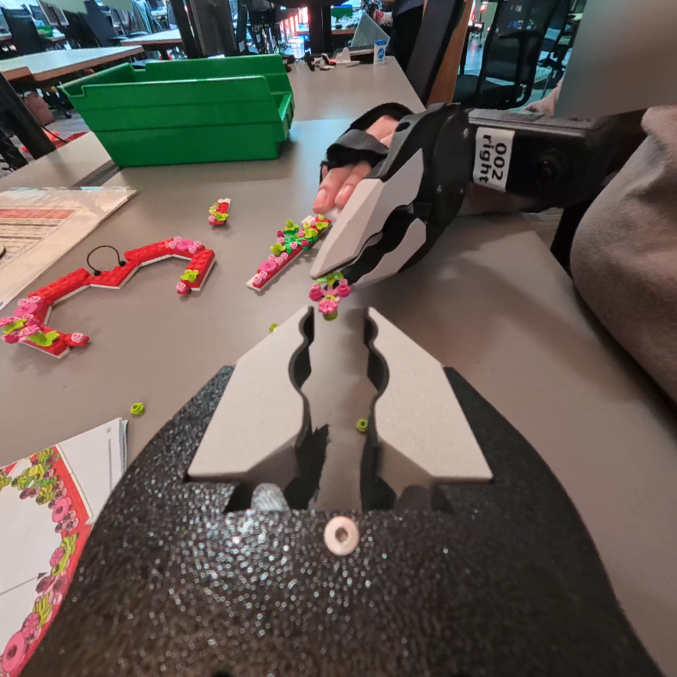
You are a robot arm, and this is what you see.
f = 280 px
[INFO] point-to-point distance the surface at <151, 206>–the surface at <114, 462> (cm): 34.4
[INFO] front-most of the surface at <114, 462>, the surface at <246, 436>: surface at <246, 436>
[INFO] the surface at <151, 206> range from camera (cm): 37.3
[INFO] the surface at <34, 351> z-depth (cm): 22.2
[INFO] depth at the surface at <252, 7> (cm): 142.8
